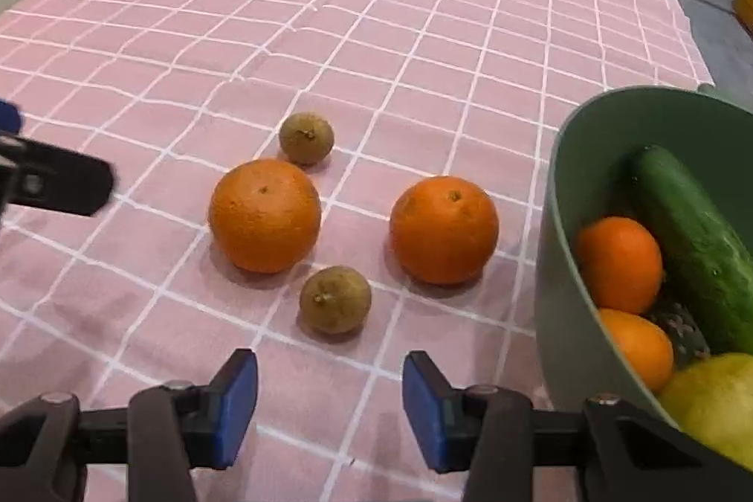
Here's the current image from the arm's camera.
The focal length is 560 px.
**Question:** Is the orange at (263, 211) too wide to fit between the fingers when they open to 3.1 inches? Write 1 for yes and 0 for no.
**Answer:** 0

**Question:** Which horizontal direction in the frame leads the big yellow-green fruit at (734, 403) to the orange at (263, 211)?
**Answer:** Left.

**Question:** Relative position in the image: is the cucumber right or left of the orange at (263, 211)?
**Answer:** Right.

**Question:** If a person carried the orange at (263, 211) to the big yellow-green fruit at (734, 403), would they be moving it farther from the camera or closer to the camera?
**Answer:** Closer.

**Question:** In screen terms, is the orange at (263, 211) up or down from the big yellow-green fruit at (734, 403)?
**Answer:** Up.

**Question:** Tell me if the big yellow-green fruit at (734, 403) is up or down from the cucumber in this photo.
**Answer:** Down.

